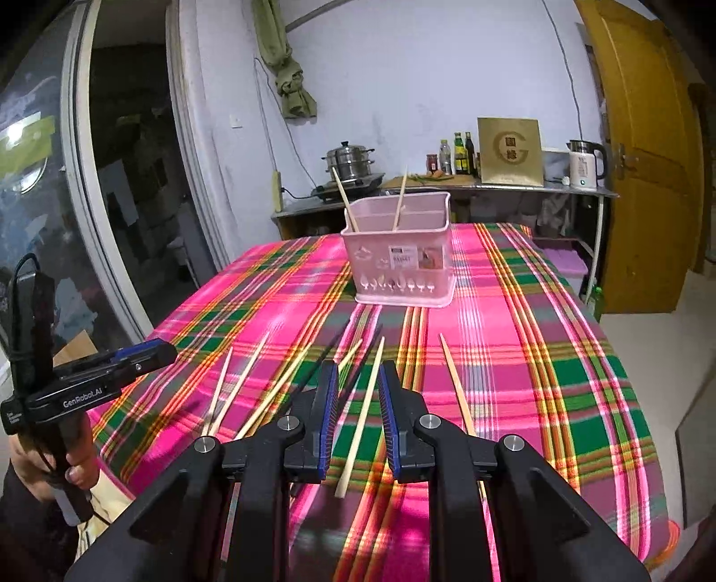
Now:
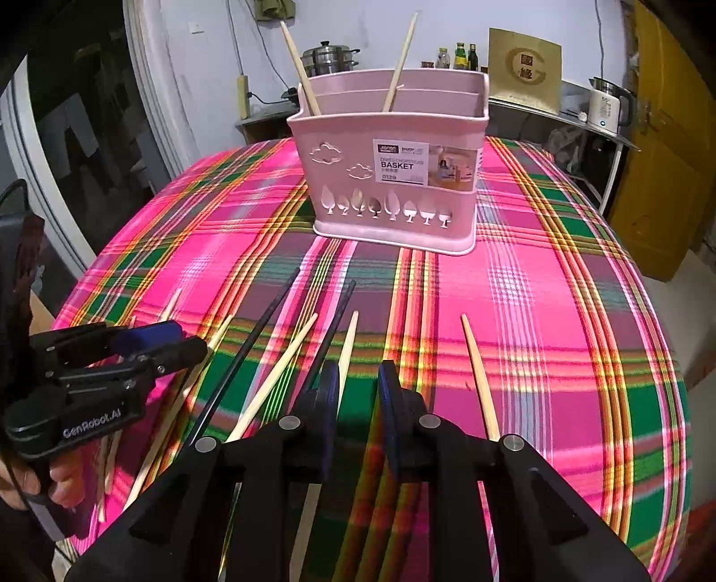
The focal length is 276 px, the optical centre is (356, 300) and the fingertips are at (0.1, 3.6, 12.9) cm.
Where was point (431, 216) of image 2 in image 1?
[423, 286]
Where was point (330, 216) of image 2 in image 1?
[365, 290]
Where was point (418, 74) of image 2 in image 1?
[412, 199]
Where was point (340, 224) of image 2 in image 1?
[372, 295]
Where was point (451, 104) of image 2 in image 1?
[428, 221]
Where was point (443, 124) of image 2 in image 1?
[423, 235]
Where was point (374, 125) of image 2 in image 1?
[388, 237]
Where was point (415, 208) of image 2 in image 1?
[413, 283]
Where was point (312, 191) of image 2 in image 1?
[354, 276]
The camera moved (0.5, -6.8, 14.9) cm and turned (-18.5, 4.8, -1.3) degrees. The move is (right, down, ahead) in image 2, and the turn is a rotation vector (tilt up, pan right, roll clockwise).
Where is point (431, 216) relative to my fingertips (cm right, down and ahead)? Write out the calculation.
In image 1: (423, 286)
Lens distortion: too large to triangulate
Depth by eye ≈ 19.5 cm
Right of the camera ≈ 5.6 cm
Down from the camera ≈ -6.3 cm
From the fingertips = (right, down, depth) - fingertips = (5.6, -6.3, 19.5) - (0.1, 3.6, 12.9) = (5.5, -9.9, 6.6) cm
Between the fingers? no
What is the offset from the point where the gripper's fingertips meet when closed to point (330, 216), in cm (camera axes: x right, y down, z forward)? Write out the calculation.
In image 1: (365, 290)
Lens distortion: too large to triangulate
Depth by eye ≈ 23.0 cm
Right of the camera ≈ -2.3 cm
Down from the camera ≈ -7.3 cm
From the fingertips = (right, down, depth) - fingertips = (-2.3, -7.3, 23.0) - (0.1, 3.6, 12.9) = (-2.4, -10.9, 10.1) cm
Between the fingers? no
